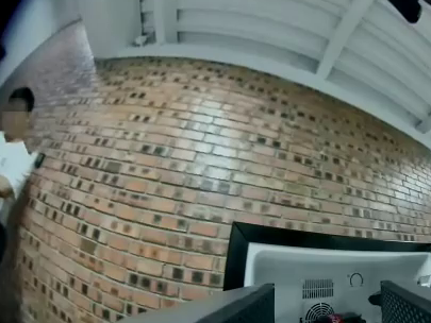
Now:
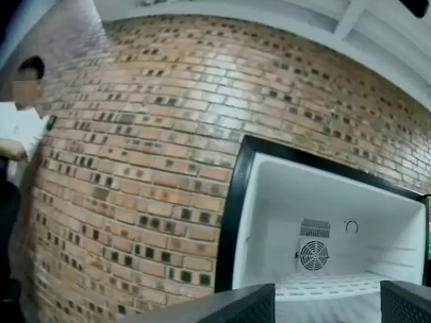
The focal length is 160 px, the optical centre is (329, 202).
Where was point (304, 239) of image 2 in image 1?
[308, 302]
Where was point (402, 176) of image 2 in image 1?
[397, 209]
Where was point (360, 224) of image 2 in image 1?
[364, 276]
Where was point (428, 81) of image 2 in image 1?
[408, 109]
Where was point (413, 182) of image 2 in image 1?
[408, 212]
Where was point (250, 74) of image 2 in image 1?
[237, 121]
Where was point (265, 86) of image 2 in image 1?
[253, 133]
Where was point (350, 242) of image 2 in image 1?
[356, 296]
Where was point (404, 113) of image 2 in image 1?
[390, 145]
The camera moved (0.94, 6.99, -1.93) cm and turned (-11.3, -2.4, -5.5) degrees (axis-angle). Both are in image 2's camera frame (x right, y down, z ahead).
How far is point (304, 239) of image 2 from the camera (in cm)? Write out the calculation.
Match in image 1: (308, 302)
Lens distortion: too large to triangulate
Estimated depth ≈ 42.0 cm
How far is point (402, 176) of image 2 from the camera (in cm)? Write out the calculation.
Match in image 1: (397, 209)
Lens distortion: too large to triangulate
Estimated depth ≈ 105.8 cm
